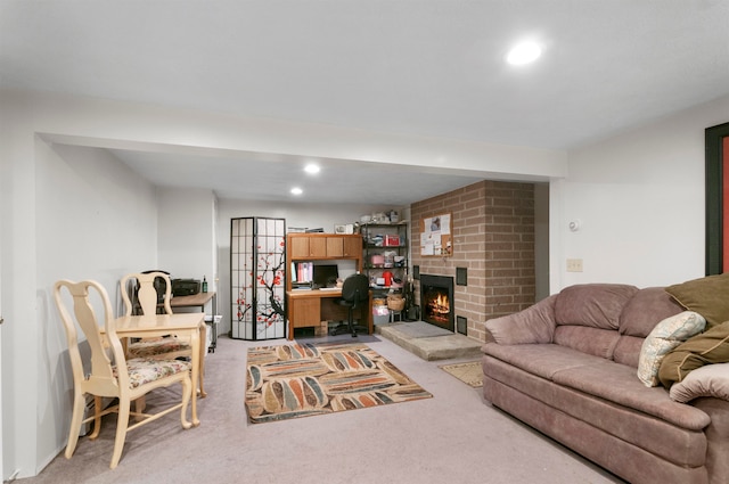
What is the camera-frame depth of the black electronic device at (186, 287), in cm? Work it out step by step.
Opposite edges: (171, 288), (201, 286)
True size across the line of sight ≈ 37.5 cm
Size in the image = √((201 - 171)² + (288 - 286)²) = 30 px
Focal length ≈ 350 px
Depth = focal length · true size / size in the image = 350 · 37.5 / 30 = 437.5 cm
